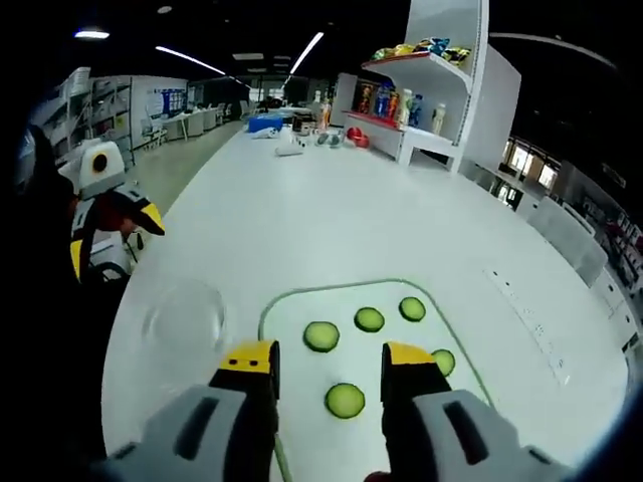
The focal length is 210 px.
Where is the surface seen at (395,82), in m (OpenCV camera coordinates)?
(0.418, -1.061, 1.068)

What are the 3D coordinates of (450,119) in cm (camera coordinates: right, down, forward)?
(59.5, -61.7, 81.5)

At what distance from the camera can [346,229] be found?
351 millimetres

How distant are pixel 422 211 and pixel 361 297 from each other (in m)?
0.319

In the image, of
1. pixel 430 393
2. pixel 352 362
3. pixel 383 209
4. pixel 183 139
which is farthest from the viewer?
pixel 183 139

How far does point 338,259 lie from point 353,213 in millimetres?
139

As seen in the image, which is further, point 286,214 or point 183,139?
point 183,139

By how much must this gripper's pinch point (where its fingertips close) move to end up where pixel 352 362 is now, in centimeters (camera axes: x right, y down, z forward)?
(0.7, 5.3, 4.2)

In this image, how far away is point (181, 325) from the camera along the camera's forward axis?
168mm

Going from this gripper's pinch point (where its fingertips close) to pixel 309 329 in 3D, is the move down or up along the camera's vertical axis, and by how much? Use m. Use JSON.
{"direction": "down", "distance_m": 0.027}

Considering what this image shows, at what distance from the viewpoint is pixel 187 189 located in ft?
1.333

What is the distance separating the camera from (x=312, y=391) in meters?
0.143

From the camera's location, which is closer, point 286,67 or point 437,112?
point 437,112

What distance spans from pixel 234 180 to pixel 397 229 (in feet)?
1.292

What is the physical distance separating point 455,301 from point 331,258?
18.4 centimetres

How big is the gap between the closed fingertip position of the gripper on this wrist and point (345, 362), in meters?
0.066

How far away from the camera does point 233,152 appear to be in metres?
0.680

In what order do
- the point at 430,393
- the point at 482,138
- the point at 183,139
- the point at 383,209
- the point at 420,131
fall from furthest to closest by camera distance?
the point at 183,139 → the point at 482,138 → the point at 420,131 → the point at 383,209 → the point at 430,393

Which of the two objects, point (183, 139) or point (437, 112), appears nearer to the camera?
point (437, 112)

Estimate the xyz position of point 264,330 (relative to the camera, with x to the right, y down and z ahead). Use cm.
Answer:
(-6.5, 8.5, 18.4)

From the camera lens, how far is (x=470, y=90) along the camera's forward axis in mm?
657

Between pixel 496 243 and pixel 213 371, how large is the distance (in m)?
0.582

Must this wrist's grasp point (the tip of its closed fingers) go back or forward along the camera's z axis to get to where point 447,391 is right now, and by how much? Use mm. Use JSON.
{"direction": "back", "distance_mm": 69}

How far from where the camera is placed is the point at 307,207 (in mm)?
395

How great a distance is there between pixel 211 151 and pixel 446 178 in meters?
4.309

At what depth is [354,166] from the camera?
66.3 centimetres

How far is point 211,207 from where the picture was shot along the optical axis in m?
0.356
